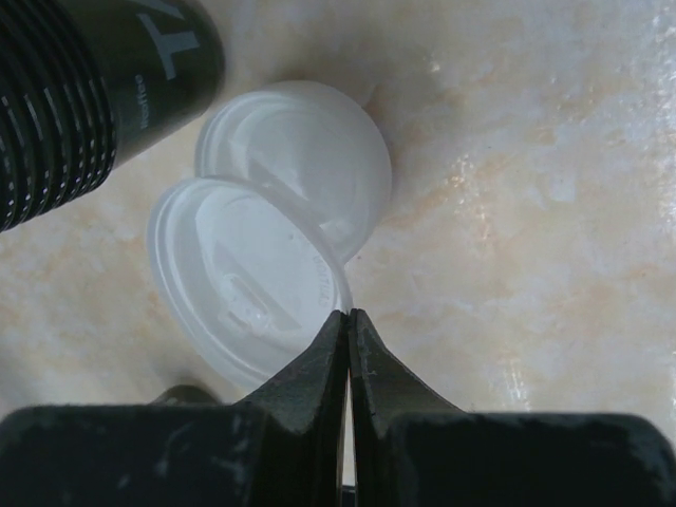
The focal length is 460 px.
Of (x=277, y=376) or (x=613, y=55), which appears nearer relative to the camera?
(x=277, y=376)

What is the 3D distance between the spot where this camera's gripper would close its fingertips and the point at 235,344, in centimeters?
6.5

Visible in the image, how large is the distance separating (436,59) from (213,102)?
0.420ft

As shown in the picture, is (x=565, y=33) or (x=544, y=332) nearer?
(x=565, y=33)

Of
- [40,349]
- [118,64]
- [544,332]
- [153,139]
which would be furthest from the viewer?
[40,349]

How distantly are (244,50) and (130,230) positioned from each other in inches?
6.75

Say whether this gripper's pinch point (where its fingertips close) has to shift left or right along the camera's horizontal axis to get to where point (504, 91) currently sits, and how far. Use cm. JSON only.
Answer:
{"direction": "right", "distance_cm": 7.1}

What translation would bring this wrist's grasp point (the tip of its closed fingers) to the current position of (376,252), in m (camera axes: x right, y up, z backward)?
(0.019, 0.022, -0.120)

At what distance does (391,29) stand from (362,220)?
0.088 m

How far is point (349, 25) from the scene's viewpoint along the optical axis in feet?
0.699

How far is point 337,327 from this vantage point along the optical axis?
12.1cm

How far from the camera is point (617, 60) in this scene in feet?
0.585

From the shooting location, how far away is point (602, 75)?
0.600 feet

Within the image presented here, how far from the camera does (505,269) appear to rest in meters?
0.242

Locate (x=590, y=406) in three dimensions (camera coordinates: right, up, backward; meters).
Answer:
(0.151, -0.091, -0.263)

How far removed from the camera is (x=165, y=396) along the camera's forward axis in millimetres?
427

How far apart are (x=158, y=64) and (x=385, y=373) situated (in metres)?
0.167

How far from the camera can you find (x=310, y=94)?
0.220m

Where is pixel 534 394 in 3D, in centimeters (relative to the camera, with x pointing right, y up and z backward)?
(12.2, -8.7, -27.4)

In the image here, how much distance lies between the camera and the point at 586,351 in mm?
246

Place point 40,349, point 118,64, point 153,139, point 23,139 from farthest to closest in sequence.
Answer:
point 40,349 > point 153,139 > point 118,64 > point 23,139

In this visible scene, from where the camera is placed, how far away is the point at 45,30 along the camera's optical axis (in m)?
0.149

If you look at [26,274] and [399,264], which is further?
[26,274]

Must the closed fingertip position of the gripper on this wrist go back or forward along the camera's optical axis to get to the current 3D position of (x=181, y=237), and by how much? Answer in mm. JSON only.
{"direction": "forward", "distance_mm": 30}

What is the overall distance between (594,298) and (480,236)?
0.067 metres

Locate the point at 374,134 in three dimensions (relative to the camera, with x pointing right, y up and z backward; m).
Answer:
(0.019, 0.060, -0.229)

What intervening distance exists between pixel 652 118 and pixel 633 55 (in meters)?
0.027
